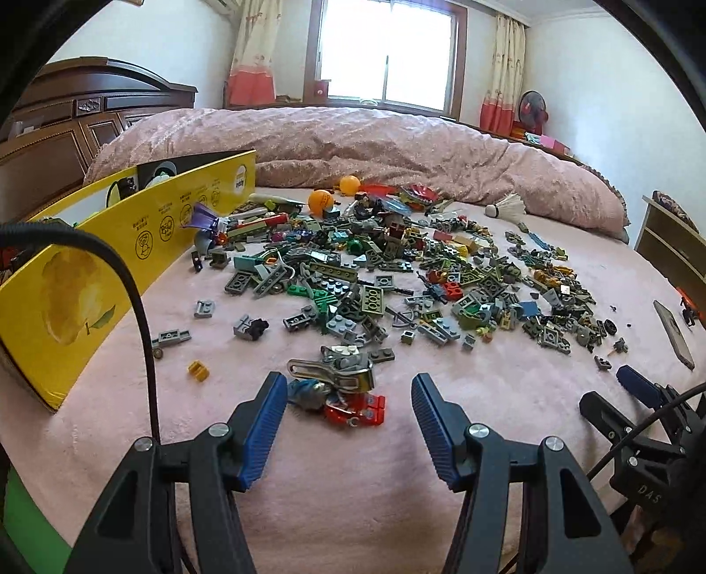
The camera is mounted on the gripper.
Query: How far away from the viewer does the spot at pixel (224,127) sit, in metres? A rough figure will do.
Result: 0.54 metres
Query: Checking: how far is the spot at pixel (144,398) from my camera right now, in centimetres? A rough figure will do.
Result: 12 centimetres
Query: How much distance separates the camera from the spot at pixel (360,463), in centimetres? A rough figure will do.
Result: 11 centimetres
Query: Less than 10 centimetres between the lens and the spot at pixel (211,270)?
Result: No
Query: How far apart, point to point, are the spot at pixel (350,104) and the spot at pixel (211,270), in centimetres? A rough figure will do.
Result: 238 centimetres
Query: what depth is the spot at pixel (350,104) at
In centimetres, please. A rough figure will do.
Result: 188 centimetres
